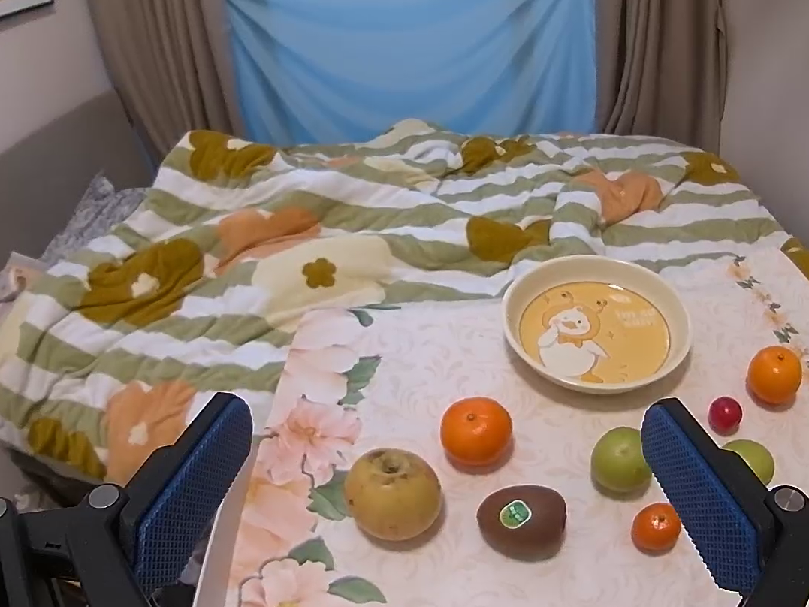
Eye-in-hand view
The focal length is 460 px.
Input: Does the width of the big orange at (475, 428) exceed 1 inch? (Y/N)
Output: Y
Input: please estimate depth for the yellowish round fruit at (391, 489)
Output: 11.5 inches
